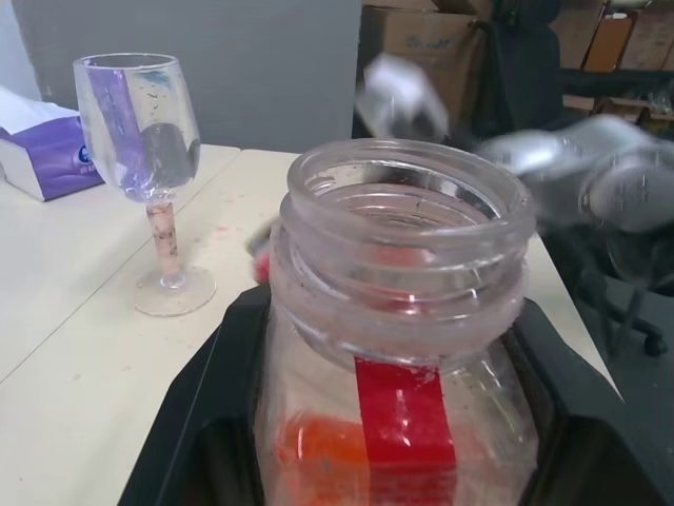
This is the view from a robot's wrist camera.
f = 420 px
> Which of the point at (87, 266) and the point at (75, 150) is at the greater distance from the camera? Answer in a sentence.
Between the point at (87, 266) and the point at (75, 150), the object deeper in the scene is the point at (75, 150).
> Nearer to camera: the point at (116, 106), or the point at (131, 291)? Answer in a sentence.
Of the point at (116, 106) and the point at (131, 291), the lower depth value goes to the point at (116, 106).
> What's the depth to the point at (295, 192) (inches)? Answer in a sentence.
The distance between the lens and the point at (295, 192) is 2.6 inches.
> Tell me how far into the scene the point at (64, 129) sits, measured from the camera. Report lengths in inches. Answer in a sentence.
The point at (64, 129) sits 18.1 inches from the camera.
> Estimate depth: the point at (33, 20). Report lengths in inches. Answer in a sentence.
Seen from the camera, the point at (33, 20) lies at a depth of 26.1 inches.
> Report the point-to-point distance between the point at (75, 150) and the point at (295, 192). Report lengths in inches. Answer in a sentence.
A string stretched from the point at (75, 150) to the point at (295, 192) would measure 19.8 inches.
